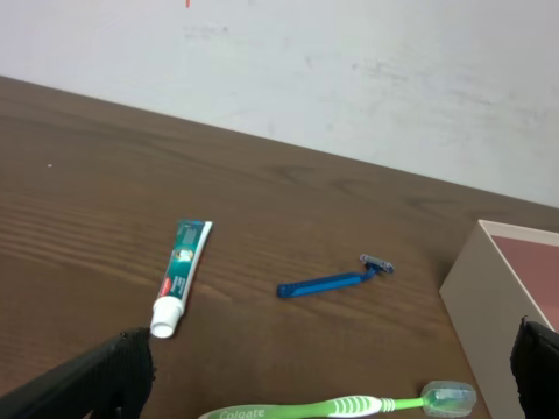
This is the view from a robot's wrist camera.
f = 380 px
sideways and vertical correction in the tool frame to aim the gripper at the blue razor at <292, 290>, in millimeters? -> Aligning the claw with the blue razor at <292, 290> in the gripper frame takes 28mm to the left and 136mm down.
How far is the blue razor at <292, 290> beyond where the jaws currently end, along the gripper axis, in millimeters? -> 196mm from the fingertips.
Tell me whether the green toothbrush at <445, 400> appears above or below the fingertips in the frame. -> In the frame, the green toothbrush at <445, 400> is below the fingertips.
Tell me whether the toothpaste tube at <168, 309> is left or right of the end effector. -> I'd say left.
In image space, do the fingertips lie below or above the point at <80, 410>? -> The fingertips appear above the point at <80, 410> in the 2D image.
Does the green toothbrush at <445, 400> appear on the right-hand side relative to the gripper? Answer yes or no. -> yes
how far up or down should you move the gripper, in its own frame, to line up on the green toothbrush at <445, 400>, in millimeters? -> Move 166mm down.
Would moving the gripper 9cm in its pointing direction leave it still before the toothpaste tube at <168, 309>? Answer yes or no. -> yes
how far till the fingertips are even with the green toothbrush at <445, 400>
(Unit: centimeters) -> Estimated 10.9cm.
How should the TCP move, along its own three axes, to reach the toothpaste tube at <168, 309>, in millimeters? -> Move the gripper 111mm to the left, 108mm down and 139mm forward.
